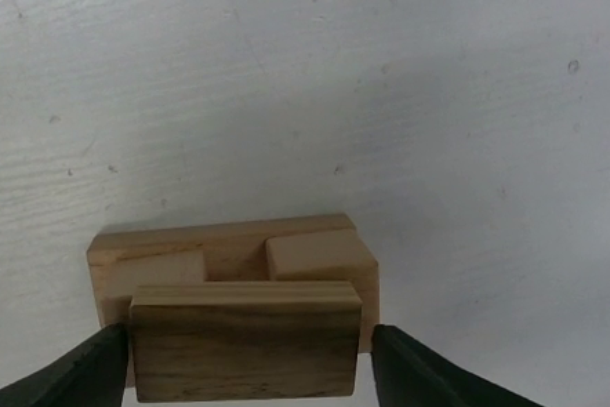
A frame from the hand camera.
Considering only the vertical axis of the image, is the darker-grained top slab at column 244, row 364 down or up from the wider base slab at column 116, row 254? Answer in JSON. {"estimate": "down"}
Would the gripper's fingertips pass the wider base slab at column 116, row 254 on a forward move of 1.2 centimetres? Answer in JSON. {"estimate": false}
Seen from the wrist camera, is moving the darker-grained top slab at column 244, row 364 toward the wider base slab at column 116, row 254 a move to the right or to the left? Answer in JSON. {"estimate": "left"}
